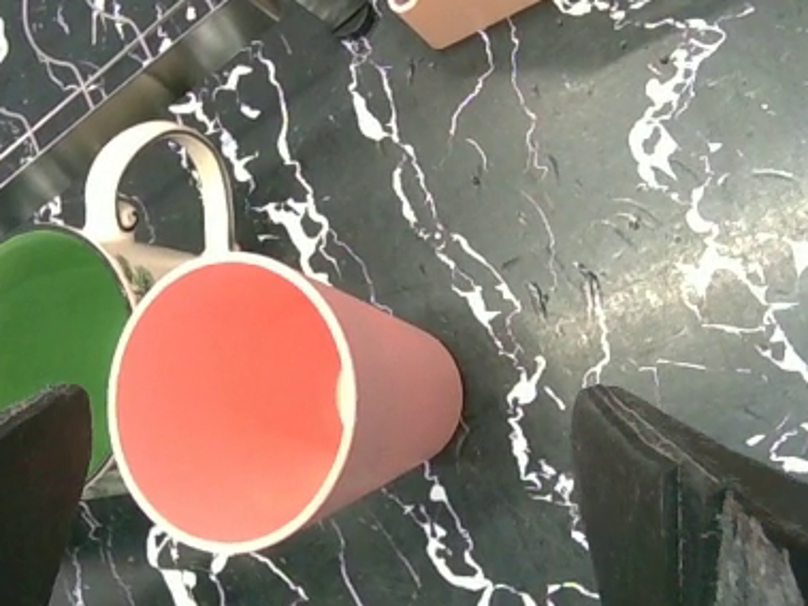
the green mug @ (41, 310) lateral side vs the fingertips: left
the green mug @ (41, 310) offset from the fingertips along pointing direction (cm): 14
